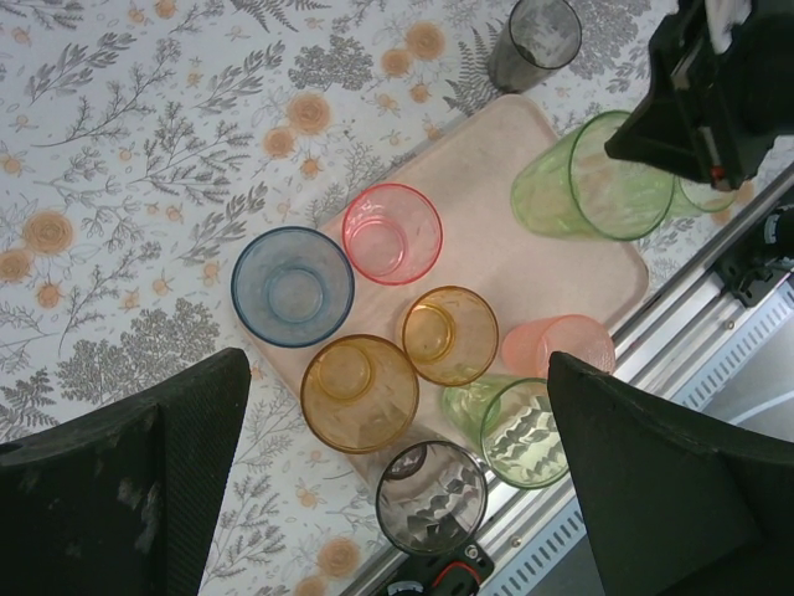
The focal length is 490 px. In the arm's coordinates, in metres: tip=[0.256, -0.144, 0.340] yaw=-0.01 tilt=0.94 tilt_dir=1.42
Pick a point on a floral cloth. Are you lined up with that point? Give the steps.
Floral cloth: at (171, 129)
Spot straight below the gripper: (348, 341)
Gap right in the picture ≈ -0.157 m
Gap up in the picture ≈ 0.196 m
Picture right, in the arm's axes = (cos(yaw), sin(yaw)) = (cos(-0.01), sin(-0.01)) = (1.000, -0.010)
Picture up, in the arm's axes = (-sin(yaw), cos(yaw)) = (0.010, 1.000)
Move = gap right * picture right + gap up * picture up = -0.157 * (1.000, -0.010) + 0.196 * (0.010, 1.000) = (-0.155, 0.198) m
Goal = tip + move = (0.256, -0.144) + (-0.155, 0.198) = (0.101, 0.054) m
Length of the move = sqrt((-0.155)^2 + 0.198^2) = 0.251 m
Lined up (within 0.02 m)? 0.251 >= 0.02, so no
